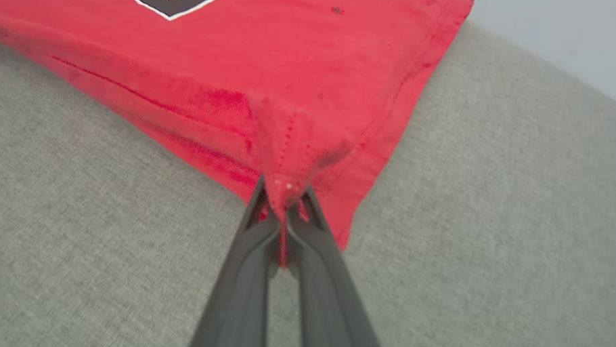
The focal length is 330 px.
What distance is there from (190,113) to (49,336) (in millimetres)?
115

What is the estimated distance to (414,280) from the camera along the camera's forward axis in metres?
0.169

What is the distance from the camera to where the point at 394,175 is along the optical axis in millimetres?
192

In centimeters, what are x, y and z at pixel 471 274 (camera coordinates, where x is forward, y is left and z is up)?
(17.8, -8.3, -5.2)

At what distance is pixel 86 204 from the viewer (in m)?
0.147

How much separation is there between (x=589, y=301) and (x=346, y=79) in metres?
0.182

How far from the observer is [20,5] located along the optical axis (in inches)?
7.03

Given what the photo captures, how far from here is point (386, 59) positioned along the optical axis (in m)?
0.219

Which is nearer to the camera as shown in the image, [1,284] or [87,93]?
[1,284]

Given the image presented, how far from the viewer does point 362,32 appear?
0.735 feet

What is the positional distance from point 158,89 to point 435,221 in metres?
0.164

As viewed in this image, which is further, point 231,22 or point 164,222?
point 231,22

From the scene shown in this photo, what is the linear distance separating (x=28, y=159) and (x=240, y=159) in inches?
4.09

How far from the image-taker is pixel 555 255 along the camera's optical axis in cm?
19.7

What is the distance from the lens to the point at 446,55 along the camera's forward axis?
25.6cm

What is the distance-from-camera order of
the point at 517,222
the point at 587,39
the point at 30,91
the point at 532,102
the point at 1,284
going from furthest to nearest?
the point at 587,39, the point at 532,102, the point at 517,222, the point at 30,91, the point at 1,284

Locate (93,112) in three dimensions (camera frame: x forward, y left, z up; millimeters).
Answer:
(166, 115, 32)

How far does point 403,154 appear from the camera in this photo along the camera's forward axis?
0.655 ft

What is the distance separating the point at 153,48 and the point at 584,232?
10.93 inches

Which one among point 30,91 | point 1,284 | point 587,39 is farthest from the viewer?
point 587,39

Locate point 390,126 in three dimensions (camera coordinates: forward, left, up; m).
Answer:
(0.202, -0.049, 0.028)

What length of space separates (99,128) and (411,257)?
174mm

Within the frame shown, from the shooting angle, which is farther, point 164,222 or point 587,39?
point 587,39
